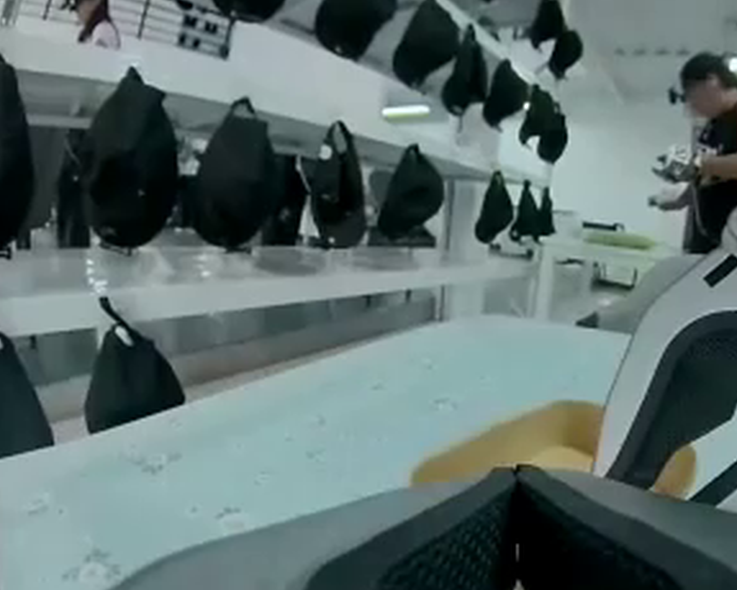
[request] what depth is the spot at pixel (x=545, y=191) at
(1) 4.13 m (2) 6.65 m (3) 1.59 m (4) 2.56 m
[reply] 3
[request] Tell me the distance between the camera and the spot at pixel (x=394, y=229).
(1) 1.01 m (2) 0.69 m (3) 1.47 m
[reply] 1
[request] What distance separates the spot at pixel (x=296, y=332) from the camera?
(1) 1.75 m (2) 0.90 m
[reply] 1
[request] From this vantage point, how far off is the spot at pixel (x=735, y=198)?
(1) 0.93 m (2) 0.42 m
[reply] 1
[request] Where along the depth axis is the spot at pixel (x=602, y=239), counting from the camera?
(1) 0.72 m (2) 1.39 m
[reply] 2
